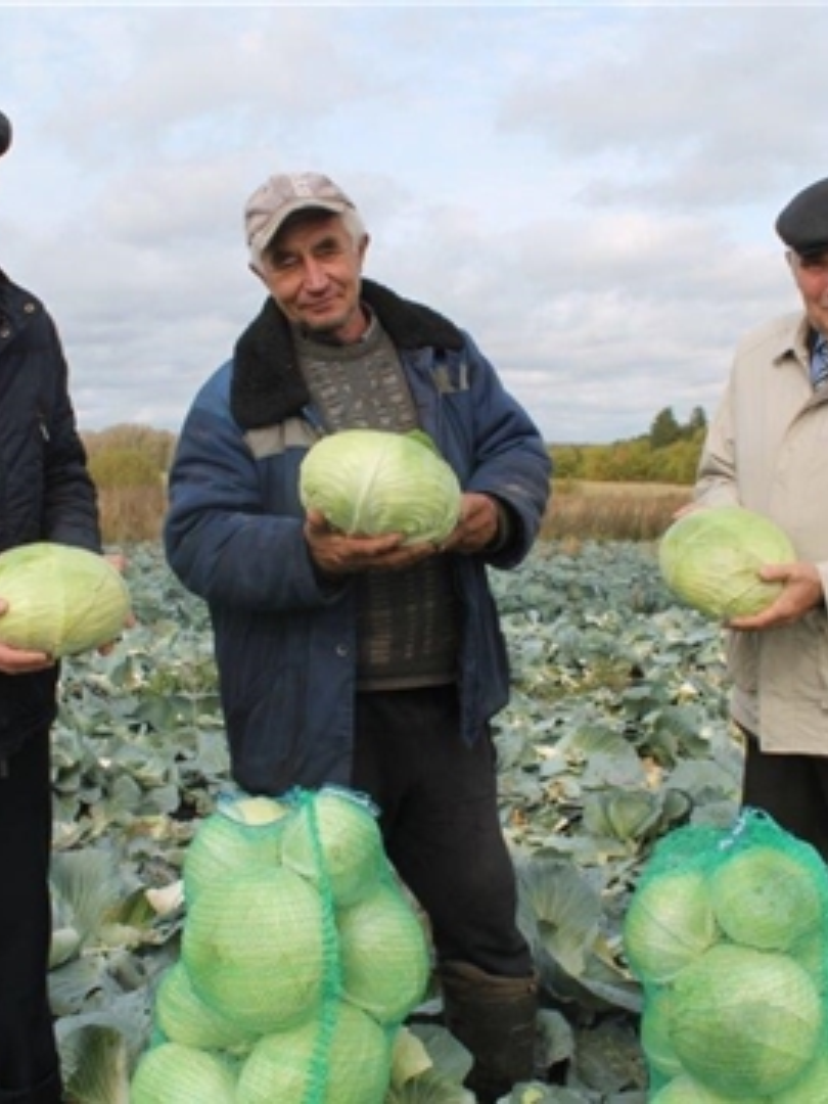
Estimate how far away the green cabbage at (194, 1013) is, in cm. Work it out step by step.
Edges: (163, 973), (244, 1052)
True span ≈ 22.4 cm
Apparent span = √((244 - 163)² + (1052 - 973)²) = 113 px
Focal length ≈ 1310 px
Distance = focal length · true span / apparent span = 1310 · 22.4 / 113 = 259.7 cm
